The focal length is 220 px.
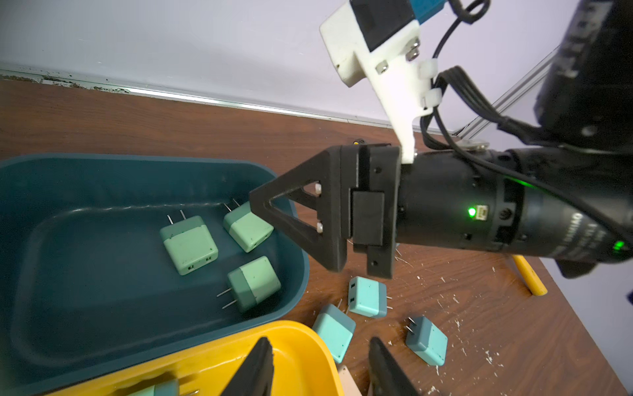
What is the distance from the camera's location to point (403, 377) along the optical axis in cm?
7.0

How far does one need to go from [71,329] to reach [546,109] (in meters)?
0.345

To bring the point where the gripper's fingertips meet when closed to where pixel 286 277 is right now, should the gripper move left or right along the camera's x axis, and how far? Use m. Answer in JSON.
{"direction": "left", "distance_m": 0.034}

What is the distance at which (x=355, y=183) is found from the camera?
0.108m

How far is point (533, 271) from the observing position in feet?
1.712

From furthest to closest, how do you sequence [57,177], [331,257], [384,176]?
[57,177] > [331,257] > [384,176]

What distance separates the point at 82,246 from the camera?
21.3 centimetres

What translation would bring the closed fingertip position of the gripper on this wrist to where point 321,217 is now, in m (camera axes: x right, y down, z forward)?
(0.002, -0.049, 0.026)

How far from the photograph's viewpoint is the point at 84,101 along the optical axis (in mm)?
288

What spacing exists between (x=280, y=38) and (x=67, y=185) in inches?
12.41

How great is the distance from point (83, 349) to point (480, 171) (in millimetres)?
312

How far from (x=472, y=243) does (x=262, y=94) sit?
0.410 m

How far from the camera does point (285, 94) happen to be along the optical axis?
42.2cm

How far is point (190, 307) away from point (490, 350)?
45.0 cm

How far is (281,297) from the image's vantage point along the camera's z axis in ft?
0.808

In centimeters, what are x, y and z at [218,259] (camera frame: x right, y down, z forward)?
(-11.4, 4.8, 25.7)

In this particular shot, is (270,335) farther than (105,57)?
No

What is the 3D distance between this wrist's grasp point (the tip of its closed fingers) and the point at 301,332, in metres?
0.113

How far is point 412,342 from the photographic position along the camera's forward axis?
0.959 feet

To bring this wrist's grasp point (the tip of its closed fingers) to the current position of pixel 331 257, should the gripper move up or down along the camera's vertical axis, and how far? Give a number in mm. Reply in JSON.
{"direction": "up", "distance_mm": 29}

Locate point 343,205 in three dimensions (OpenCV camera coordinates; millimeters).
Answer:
(13, -5, 113)

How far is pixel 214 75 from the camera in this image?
0.356 meters

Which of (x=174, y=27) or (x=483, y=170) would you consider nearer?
(x=483, y=170)

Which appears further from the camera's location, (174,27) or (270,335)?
(174,27)

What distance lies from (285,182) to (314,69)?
1.143 feet

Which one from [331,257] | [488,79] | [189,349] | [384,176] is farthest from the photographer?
[488,79]

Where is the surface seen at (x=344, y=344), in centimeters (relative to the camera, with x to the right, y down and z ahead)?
(3.0, 13.2, 24.5)
